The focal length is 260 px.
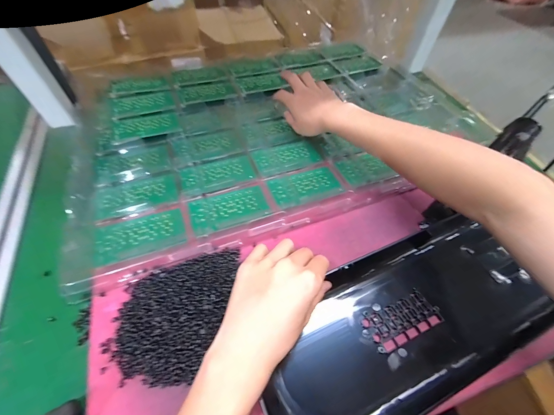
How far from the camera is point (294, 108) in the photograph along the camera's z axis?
42.1 cm

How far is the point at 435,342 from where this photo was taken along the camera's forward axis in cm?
35.9

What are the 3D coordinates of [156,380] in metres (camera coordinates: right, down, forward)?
(-0.116, 0.167, 0.249)

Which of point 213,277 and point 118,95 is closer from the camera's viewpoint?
point 213,277

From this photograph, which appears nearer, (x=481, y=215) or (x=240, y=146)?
(x=481, y=215)

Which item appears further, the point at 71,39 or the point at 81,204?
the point at 71,39

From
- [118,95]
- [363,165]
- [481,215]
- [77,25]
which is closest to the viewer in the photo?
[481,215]

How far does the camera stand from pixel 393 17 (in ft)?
3.394

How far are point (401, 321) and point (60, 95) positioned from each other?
616mm

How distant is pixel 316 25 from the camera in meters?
1.183

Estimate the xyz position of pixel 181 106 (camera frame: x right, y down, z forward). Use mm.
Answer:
(-176, -185, 473)

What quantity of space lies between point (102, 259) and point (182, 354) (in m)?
0.152

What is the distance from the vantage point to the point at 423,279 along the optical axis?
393 millimetres

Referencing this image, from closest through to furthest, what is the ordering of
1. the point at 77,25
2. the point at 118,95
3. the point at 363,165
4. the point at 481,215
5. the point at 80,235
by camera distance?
the point at 481,215 < the point at 80,235 < the point at 363,165 < the point at 118,95 < the point at 77,25

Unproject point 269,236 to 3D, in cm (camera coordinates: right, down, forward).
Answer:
(-1.0, 3.9, 34.8)

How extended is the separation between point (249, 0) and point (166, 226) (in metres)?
2.405

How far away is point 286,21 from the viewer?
1.452 m

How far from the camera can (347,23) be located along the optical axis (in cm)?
102.2

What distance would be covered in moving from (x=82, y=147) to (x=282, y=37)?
1.475 m

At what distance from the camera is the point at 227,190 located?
0.377 meters

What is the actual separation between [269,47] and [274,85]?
1.194m

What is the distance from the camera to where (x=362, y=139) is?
1.112 feet

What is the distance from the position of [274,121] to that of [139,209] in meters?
0.277
